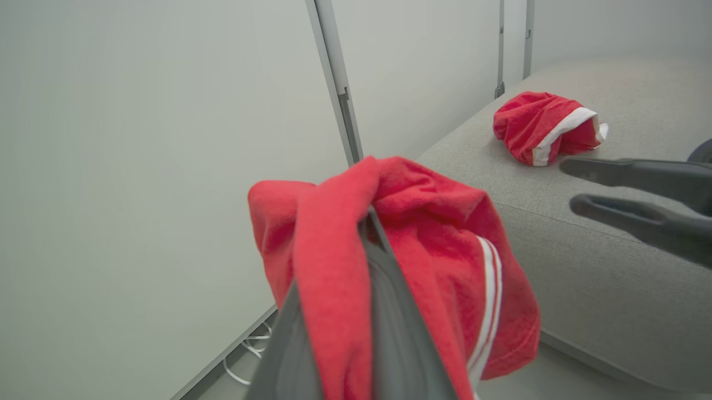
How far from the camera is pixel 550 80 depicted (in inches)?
31.79

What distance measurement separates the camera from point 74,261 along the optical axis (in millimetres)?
409

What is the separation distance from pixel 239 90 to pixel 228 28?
0.114 m

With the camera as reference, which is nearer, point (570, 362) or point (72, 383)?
point (72, 383)

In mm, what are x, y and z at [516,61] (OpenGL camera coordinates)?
(856, 697, -1412)

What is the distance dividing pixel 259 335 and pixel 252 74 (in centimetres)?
65.1

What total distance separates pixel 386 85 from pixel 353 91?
148 millimetres

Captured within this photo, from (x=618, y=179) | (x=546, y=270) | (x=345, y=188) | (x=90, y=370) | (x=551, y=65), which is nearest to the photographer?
(x=345, y=188)

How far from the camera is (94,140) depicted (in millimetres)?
401

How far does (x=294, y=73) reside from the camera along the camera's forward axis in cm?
62.1

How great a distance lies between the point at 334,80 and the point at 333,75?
0.56 inches

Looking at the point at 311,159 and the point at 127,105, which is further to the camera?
the point at 311,159

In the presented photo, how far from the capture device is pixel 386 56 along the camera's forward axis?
2.707 ft

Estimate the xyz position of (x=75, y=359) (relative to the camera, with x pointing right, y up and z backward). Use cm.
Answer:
(-47.3, -28.3, -42.8)

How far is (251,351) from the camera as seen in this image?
2.278ft

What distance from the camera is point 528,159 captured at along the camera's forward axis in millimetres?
453

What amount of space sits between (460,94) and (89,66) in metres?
1.223

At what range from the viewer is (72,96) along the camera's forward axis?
1.224 feet

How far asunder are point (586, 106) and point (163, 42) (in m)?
0.857

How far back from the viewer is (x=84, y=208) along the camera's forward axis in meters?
0.407

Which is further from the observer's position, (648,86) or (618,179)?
(648,86)

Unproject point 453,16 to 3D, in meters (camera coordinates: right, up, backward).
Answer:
(0.381, 0.683, -1.035)

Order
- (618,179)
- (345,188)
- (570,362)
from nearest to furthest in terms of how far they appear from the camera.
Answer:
(345,188), (618,179), (570,362)
